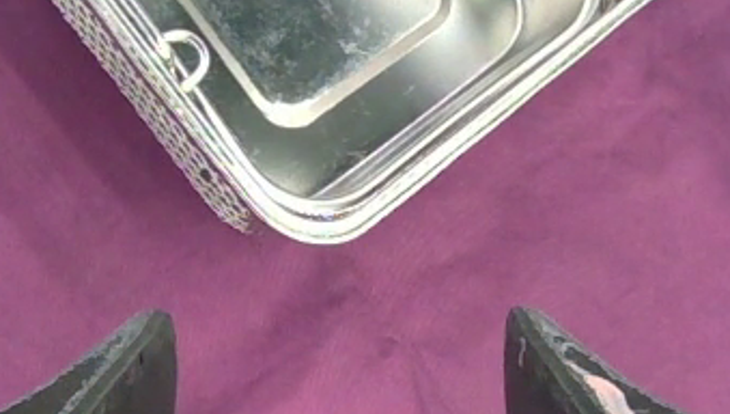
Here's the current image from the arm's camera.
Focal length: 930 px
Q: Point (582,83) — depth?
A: 15.4 in
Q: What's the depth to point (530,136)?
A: 14.9 in
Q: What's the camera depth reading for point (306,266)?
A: 13.4 in
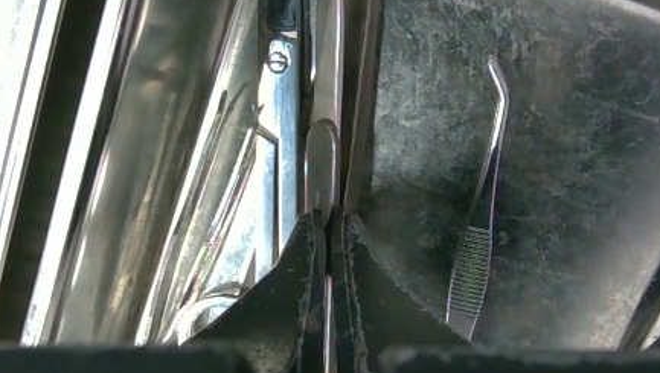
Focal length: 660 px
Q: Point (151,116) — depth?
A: 6.5 in
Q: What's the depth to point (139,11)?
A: 6.2 in
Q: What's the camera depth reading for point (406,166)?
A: 6.2 in
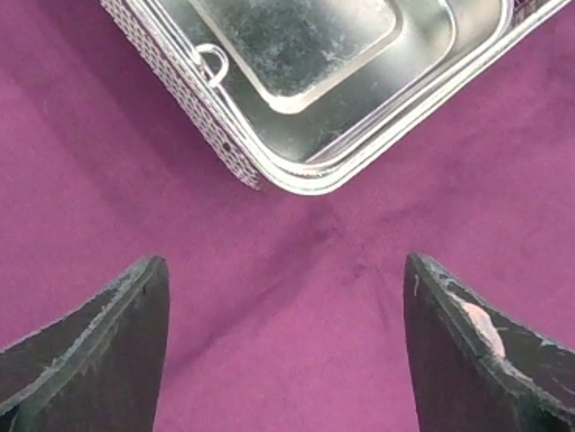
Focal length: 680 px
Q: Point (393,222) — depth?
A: 14.0 in
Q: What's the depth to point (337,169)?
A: 11.0 in
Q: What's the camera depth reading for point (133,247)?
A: 12.6 in
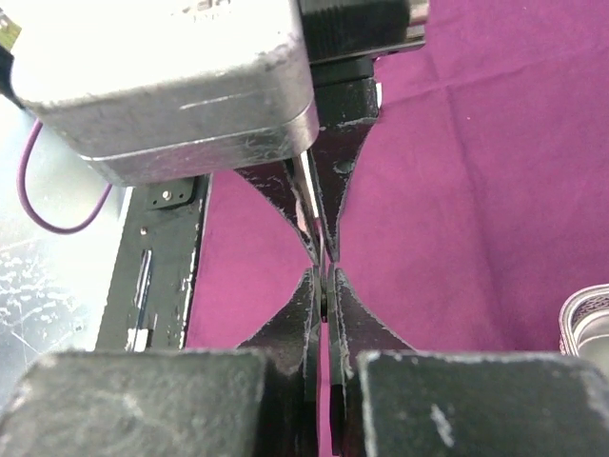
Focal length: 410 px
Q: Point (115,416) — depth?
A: 1.2 in
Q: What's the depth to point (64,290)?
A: 20.9 in
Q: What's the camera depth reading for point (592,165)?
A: 14.0 in
